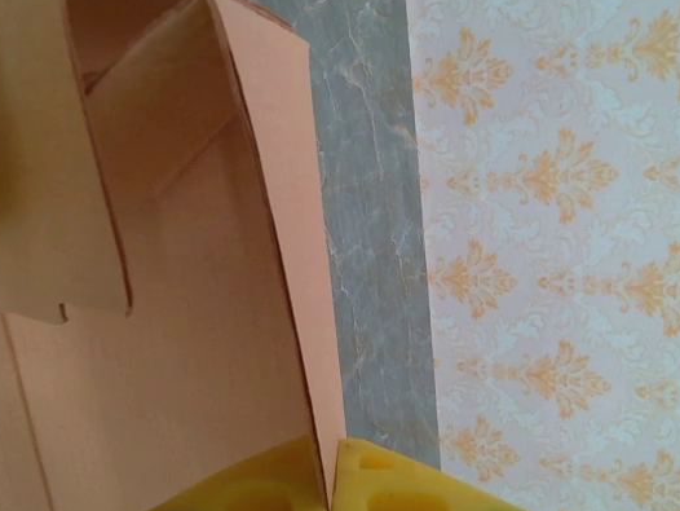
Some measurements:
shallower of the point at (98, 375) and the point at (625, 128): point at (98, 375)
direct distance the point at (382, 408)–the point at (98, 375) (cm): 23.0
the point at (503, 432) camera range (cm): 39.3
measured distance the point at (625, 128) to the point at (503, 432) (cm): 23.7
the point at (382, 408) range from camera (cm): 33.2
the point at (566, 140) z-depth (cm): 32.0
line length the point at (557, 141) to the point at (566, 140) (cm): 0.5
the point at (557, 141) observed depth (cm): 32.3
